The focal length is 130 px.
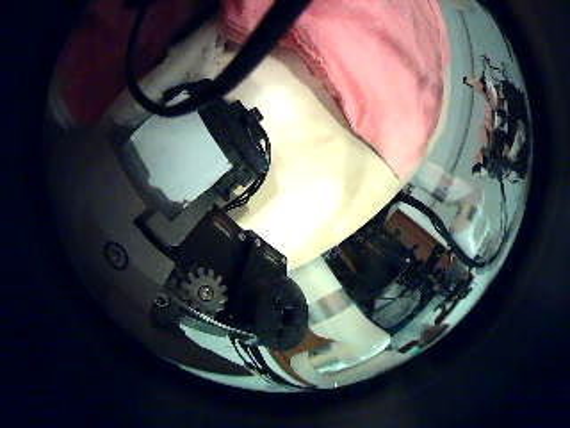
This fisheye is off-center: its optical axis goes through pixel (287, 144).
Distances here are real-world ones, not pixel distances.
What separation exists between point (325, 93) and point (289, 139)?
0.038 m

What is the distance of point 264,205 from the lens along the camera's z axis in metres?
0.098

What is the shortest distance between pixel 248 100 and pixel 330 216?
0.154m

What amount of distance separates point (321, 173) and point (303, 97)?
64mm

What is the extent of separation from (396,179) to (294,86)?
0.263m

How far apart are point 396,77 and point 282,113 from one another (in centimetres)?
13.4

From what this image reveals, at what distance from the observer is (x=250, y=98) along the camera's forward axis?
67 mm

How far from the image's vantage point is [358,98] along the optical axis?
9.7 cm

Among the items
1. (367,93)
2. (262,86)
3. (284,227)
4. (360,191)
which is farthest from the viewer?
(360,191)

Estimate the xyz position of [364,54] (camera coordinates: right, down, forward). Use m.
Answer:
(0.060, -0.070, 0.083)

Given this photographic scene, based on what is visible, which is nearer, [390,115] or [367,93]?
[367,93]

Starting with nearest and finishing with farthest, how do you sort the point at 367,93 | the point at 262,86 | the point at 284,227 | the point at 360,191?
the point at 262,86 → the point at 367,93 → the point at 284,227 → the point at 360,191

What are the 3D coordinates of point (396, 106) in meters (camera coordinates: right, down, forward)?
(0.125, -0.044, 0.124)

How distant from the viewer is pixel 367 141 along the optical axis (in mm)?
121

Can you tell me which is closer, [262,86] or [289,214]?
[262,86]

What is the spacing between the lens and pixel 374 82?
9.8 cm

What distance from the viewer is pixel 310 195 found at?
0.377 feet

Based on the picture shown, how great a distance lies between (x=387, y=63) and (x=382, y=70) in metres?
0.013

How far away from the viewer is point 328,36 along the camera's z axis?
2.71 inches

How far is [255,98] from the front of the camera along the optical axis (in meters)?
0.068

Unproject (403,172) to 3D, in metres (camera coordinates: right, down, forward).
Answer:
(0.234, 0.056, 0.213)

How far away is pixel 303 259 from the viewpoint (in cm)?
17.9

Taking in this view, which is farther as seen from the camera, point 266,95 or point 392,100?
point 392,100
